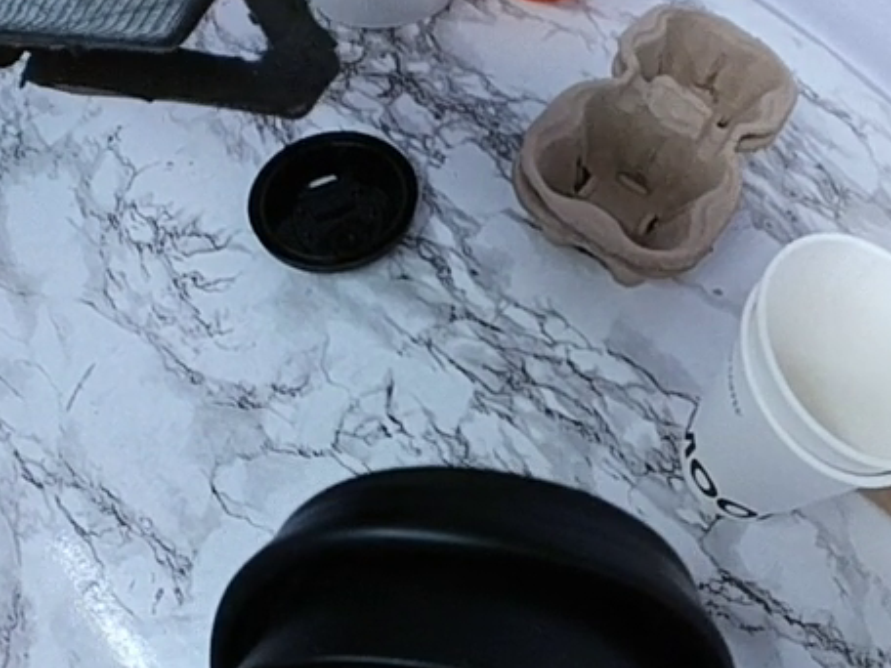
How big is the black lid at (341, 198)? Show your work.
Physical size ≈ 9.0 cm
Endpoints: (254, 228), (416, 174)
Apparent size = sqrt((416 - 254)^2 + (228 - 174)^2) = 171 px
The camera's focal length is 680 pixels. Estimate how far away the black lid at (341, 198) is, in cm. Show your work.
Distance from the camera = focal length * physical size / apparent size = 680 * 9.0 / 171 = 35.8 cm
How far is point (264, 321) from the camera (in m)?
0.333
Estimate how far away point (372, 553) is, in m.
0.075
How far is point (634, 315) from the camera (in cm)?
34.0
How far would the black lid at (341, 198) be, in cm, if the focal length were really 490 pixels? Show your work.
Distance from the camera = focal length * physical size / apparent size = 490 * 9.0 / 171 = 25.8 cm
